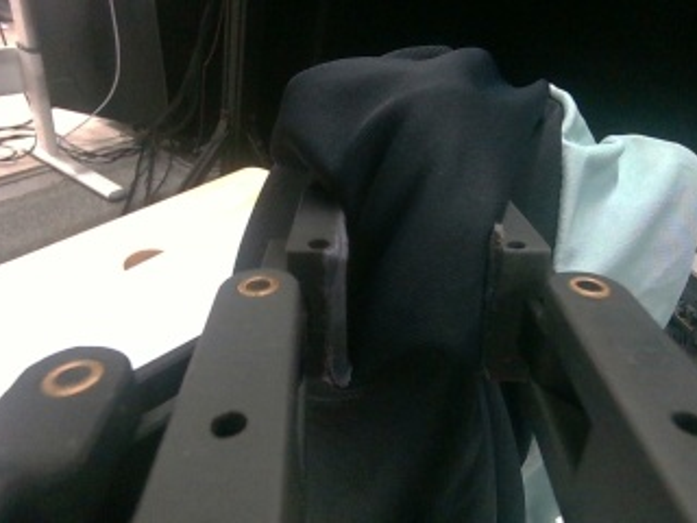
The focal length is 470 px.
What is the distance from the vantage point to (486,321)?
0.092m

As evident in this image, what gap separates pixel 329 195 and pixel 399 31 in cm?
134.1

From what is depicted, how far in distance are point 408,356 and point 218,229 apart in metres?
0.478

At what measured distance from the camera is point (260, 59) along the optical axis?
1487mm

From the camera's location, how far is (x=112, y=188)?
1708 millimetres

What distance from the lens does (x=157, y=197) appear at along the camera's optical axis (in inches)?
68.44

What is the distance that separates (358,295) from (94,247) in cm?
46.4

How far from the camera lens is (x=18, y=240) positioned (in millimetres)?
1422

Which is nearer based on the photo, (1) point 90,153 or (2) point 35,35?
(2) point 35,35

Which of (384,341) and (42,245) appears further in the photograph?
(42,245)

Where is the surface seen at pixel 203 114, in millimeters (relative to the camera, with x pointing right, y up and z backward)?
(-528, 539, -1739)

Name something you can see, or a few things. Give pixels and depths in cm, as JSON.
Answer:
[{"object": "black cloth", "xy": [417, 208], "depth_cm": 9.8}]

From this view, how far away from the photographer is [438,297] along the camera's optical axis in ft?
0.310

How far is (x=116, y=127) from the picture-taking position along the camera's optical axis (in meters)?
2.116

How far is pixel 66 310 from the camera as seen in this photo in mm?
403

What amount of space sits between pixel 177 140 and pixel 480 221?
78.78 inches

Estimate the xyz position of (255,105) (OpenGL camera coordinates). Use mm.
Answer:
(-306, 518, -1573)

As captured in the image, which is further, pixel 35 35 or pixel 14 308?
pixel 35 35
